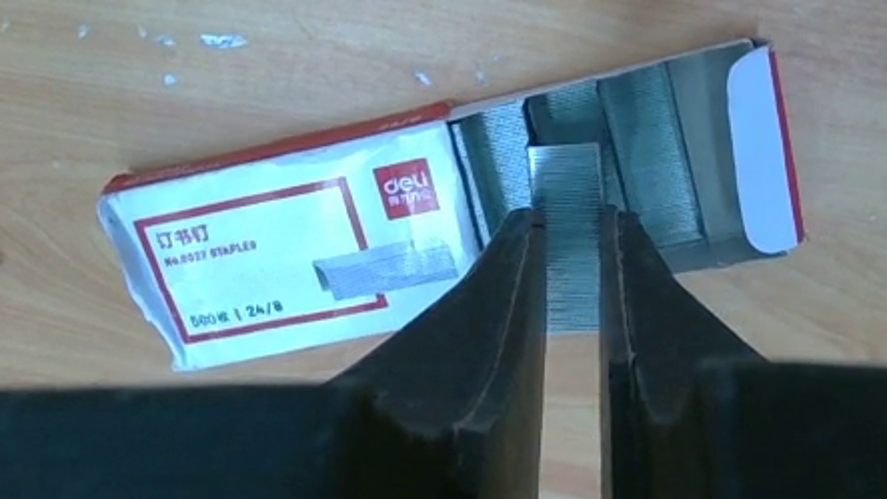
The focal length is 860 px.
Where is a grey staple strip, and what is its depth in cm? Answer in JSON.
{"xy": [561, 165], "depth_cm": 15.0}
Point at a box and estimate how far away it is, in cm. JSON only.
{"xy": [297, 241], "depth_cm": 15.8}
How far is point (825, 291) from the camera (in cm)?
16.9
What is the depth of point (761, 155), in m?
0.154
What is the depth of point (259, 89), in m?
0.163
